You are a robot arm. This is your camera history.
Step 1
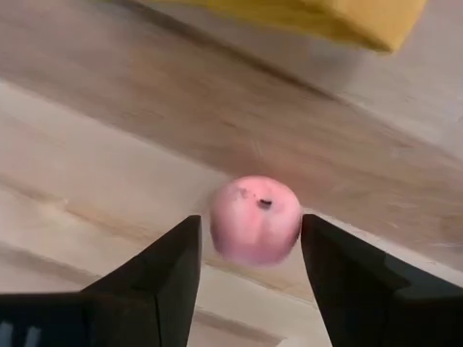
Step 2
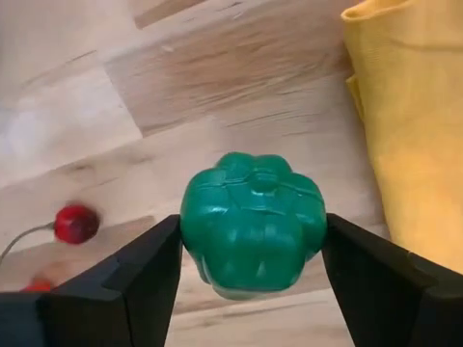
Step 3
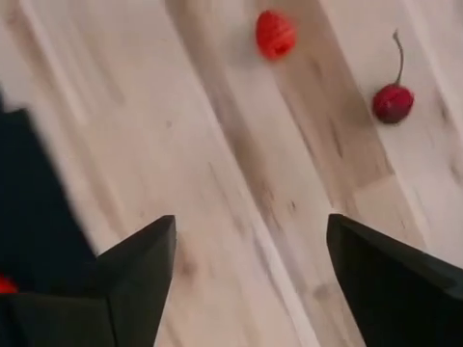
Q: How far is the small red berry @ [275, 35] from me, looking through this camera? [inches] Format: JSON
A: {"value_in": 7.0}
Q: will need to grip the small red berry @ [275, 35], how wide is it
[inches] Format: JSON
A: {"value_in": 1.0}
